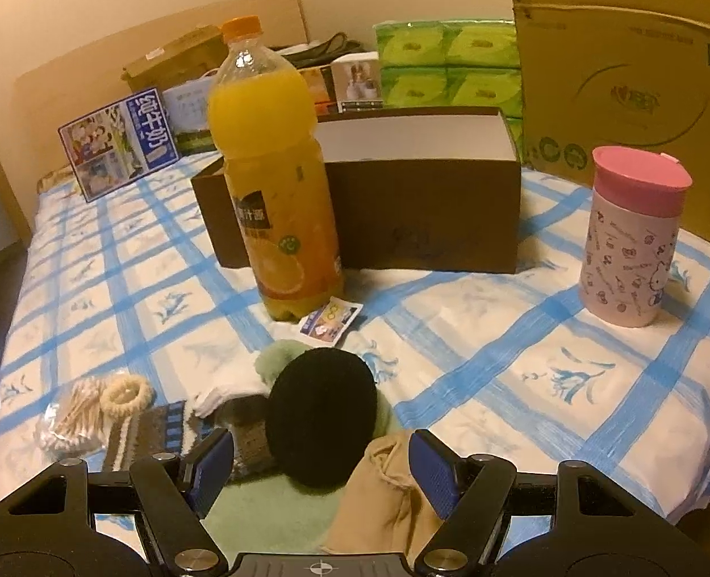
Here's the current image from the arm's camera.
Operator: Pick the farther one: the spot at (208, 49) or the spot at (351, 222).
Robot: the spot at (208, 49)
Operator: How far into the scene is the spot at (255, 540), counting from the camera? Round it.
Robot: 20 centimetres
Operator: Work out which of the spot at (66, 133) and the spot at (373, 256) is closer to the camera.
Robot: the spot at (373, 256)
